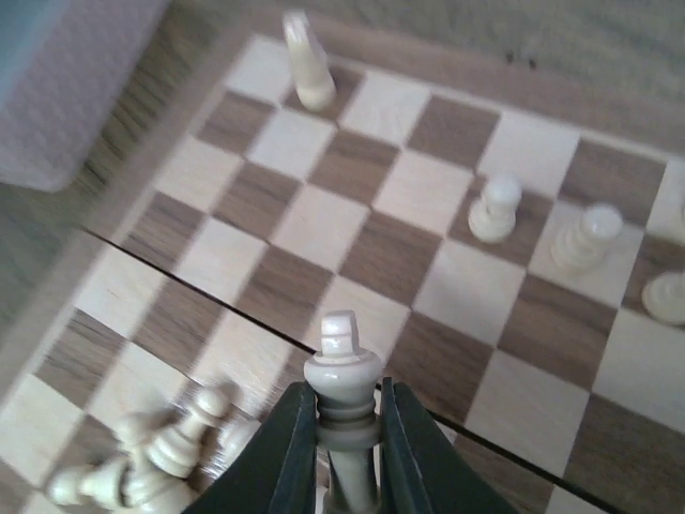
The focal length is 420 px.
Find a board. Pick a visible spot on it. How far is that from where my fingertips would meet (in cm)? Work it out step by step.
Where the fingertips would meet: pixel (347, 407), depth ≈ 9.5 cm
Board: pixel (286, 214), depth ≈ 16.9 cm
Forward = object depth - fingertip depth = 16.9 - 9.5 = 7.4 cm
Right of the fingertips ≈ -2.3 cm
Down from the fingertips ≈ -5.1 cm
Straight-line distance = sqrt(forward^2 + right^2 + down^2) = sqrt(7.4^2 + (-2.3)^2 + (-5.1)^2) = 9.3 cm
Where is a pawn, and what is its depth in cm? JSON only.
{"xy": [493, 211], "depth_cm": 13.5}
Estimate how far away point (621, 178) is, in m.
0.152
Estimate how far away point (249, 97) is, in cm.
19.4
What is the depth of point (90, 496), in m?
0.141
